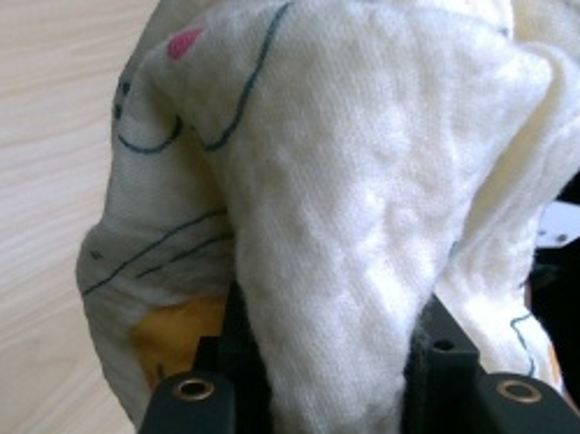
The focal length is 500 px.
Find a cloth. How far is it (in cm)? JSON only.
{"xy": [353, 138], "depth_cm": 6.9}
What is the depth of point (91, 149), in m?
0.353
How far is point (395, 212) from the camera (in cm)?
7.3
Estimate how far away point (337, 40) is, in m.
0.067
